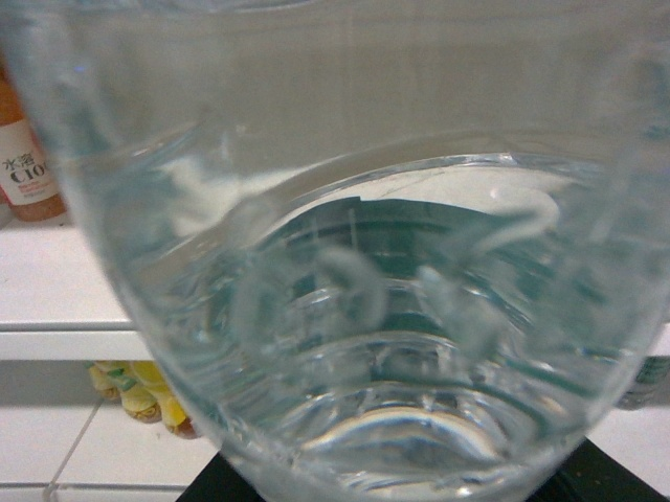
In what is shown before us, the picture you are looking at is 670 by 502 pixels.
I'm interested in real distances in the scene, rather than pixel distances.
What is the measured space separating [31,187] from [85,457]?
1.191 feet

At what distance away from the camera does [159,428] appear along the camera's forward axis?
579 millimetres

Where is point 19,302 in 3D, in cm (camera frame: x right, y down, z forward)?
(-29.0, 3.6, 36.6)

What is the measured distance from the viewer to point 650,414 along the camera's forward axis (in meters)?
0.546

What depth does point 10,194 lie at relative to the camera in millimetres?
440

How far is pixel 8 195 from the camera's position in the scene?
440mm

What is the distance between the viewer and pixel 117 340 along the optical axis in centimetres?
33.2

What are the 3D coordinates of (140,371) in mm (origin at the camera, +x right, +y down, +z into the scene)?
(-235, 126, 474)

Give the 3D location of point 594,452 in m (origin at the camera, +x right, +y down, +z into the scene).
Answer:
(0.039, 0.030, 0.065)

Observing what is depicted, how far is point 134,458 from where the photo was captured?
1.810 feet

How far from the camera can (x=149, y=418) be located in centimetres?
56.9

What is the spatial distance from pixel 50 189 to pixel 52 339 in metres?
0.211

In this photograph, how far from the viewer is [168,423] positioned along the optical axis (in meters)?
0.542

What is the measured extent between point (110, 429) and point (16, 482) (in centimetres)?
11.7

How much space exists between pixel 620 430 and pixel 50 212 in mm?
743

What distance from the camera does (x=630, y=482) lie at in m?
0.061
